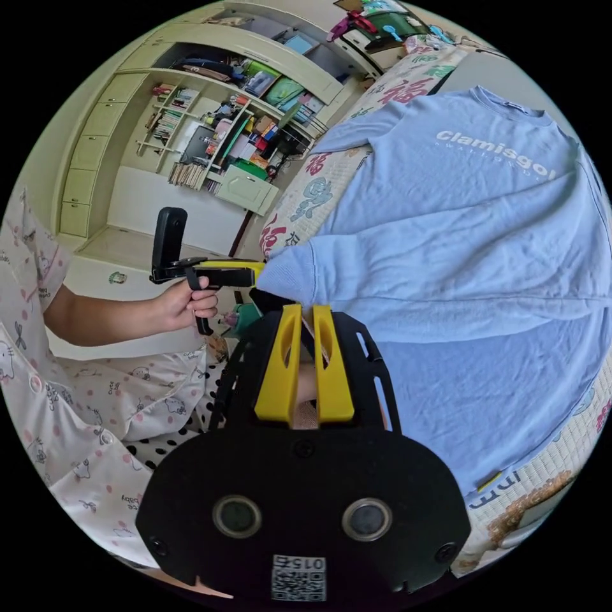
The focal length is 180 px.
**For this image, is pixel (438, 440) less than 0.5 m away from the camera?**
yes

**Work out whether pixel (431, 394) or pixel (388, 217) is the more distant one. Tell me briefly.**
The farther one is pixel (388, 217).

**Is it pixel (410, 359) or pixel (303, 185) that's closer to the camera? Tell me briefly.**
Looks like pixel (410, 359).

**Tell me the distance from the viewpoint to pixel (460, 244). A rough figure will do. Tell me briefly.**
Its depth is about 0.22 m.

